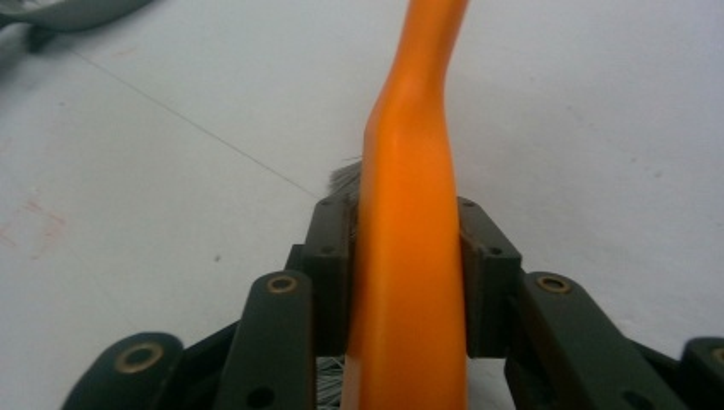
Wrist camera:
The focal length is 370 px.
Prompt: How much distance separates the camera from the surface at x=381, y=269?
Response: 8.0 cm

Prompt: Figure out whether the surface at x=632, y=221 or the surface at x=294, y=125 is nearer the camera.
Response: the surface at x=632, y=221

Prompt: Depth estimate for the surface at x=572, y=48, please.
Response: 16.5 cm

